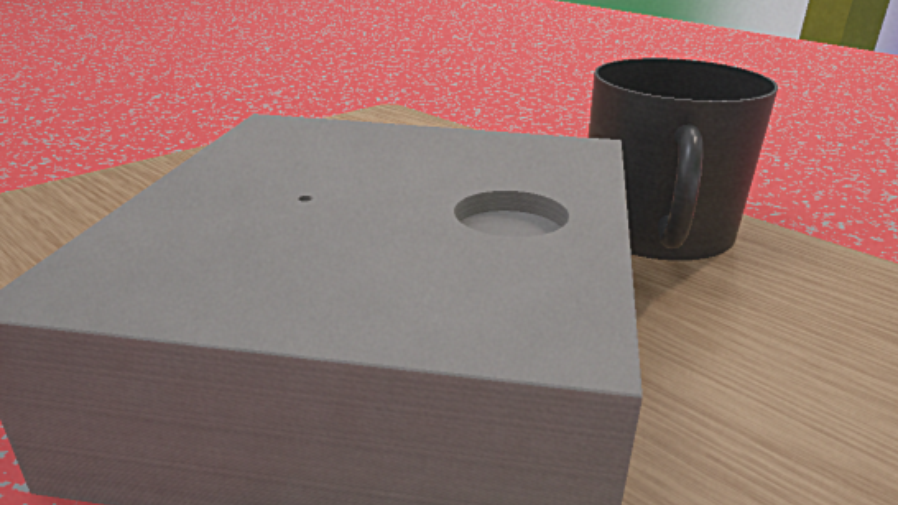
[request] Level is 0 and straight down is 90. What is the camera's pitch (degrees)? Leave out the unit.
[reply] 27
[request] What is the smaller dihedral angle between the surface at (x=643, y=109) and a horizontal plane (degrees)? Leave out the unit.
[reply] 89
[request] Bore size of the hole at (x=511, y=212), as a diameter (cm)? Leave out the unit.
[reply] 3.9
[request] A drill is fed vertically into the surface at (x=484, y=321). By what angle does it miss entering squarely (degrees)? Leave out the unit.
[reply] 0
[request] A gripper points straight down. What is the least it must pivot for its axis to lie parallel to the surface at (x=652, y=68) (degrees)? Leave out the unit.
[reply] 1
